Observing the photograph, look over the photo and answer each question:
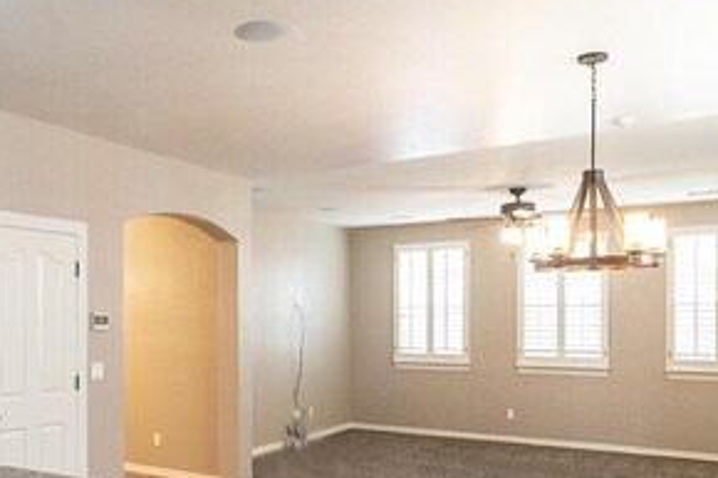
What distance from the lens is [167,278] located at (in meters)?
7.19

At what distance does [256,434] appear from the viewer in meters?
8.42

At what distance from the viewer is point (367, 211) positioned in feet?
30.2

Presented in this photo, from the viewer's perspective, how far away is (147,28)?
3218mm

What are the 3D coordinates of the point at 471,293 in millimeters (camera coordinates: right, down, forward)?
(1336, 721, 10227)

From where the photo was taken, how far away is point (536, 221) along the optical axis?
7149mm

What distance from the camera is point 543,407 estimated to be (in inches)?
382

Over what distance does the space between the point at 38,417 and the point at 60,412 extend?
0.61 ft

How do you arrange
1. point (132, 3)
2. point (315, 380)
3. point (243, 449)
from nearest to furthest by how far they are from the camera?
point (132, 3), point (243, 449), point (315, 380)

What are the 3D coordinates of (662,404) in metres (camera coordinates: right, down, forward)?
(3.20, 1.86, 9.19)

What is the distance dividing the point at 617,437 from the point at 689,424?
0.70 metres

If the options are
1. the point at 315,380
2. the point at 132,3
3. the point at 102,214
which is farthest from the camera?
the point at 315,380

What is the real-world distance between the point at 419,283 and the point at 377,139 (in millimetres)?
5332

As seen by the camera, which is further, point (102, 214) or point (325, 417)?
point (325, 417)

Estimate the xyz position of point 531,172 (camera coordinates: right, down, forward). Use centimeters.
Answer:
(137, -52, 713)

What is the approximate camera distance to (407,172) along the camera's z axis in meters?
6.85

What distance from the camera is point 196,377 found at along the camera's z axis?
692 cm

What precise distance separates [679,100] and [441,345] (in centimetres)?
589

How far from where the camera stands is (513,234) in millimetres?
7204

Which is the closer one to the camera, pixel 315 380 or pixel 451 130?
pixel 451 130

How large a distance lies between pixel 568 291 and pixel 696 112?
188 inches

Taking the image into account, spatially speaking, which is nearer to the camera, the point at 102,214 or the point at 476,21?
the point at 476,21

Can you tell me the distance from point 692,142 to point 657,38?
259 cm
